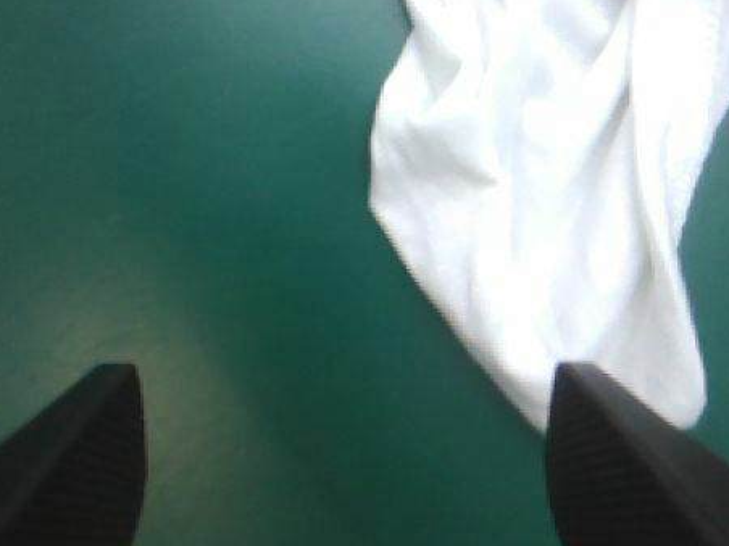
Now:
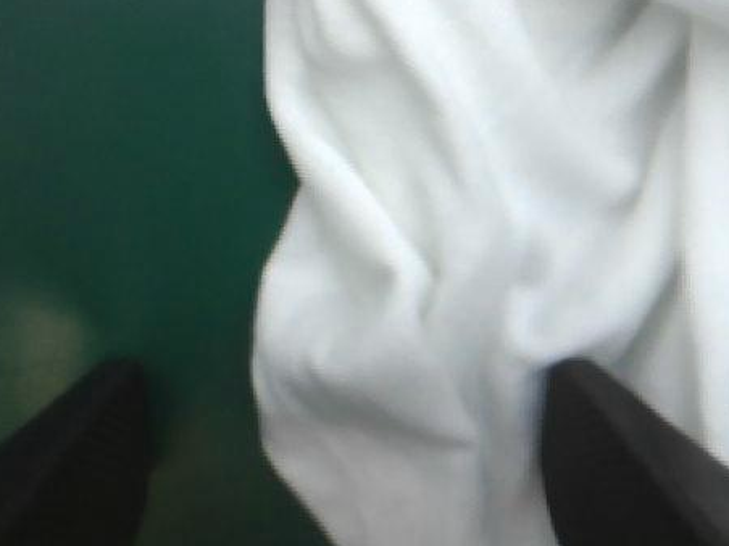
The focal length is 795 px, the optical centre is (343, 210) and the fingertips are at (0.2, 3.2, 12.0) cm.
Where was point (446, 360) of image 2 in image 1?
[488, 120]
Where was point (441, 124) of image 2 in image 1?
out of view
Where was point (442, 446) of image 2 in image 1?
[482, 184]
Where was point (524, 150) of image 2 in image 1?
[545, 5]
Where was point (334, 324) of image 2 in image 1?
[425, 102]
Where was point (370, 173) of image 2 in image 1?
[452, 10]
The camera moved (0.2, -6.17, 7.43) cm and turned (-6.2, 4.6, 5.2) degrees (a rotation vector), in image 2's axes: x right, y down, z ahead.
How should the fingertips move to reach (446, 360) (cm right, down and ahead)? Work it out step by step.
In image 1: (488, 120)
Lens distortion: small
Corrected for the turn = (488, 120) rotated by (6.2, -4.6, -5.2) degrees = (412, 23)
Disparity in y = 23 − 360 = -337 px
Pixels from centre = 23 − 210 = -187 px
Depth = (focal length × move down − pixels from centre × move ahead) ÷ disparity = (795 × (-6.17) − (-187) × 7.43) ÷ (-337) = (-4905.15 − (-1389.41)) ÷ (-337) = -3515.74 ÷ (-337) = 10.4 cm
Right of the camera = (x − centre x) × depth ÷ focal length = (446 − 343) × 10.4 ÷ 795 = 1.3 cm
Down from the camera = (y − centre y) × depth ÷ focal length = (360 − 210) × 10.4 ÷ 795 = 2.0 cm
From the fingertips = (right, down, depth) − fingertips = (1.3, 2.0, 10.4) − (0.2, 3.2, 12.0) = (1.1, -1.2, -1.6) cm
Is that point where the fingertips would close? maybe
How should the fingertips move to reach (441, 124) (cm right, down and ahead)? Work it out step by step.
In image 1: out of view, so can't triangulate
Depth by eye ≈ 10.2 cm
Right of the camera = (x − centre x) × depth ÷ focal length = (441 − 343) × 10.2 ÷ 795 = 1.3 cm
Down from the camera = (y − centre y) × depth ÷ focal length = (124 − 210) × 10.2 ÷ 795 = -1.1 cm
From the fingertips = (right, down, depth) − fingertips = (1.3, -1.1, 10.2) − (0.2, 3.2, 12.0) = (1.1, -4.3, -1.8) cm
Is that point where the fingertips would close? no
